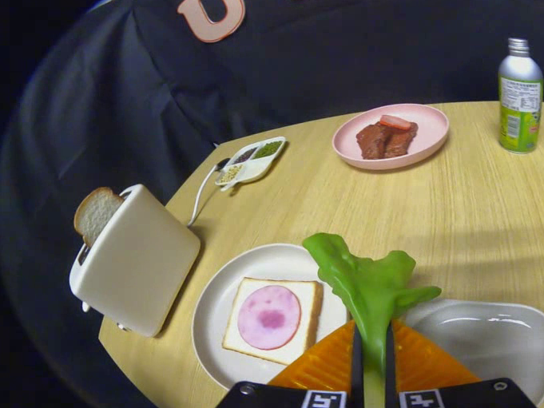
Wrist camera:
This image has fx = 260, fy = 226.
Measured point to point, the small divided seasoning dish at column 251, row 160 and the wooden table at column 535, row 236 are 0.565 m apart.
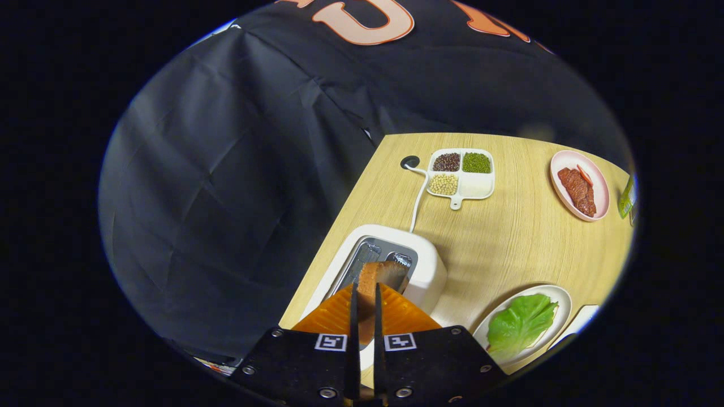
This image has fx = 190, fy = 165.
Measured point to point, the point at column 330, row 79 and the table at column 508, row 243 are 0.954 m apart.
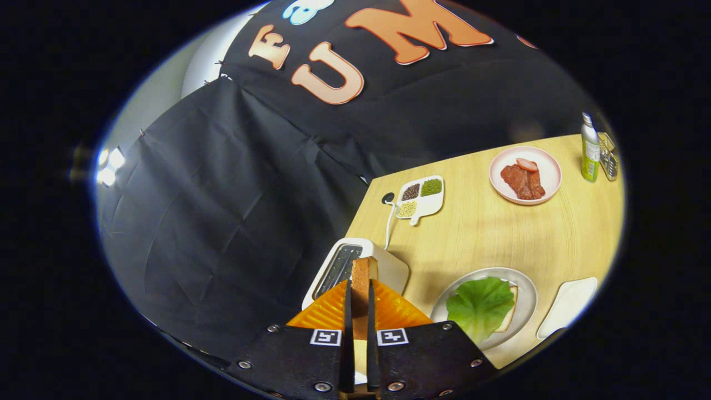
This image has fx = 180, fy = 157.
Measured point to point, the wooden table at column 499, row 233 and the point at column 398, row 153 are 0.684 m apart.
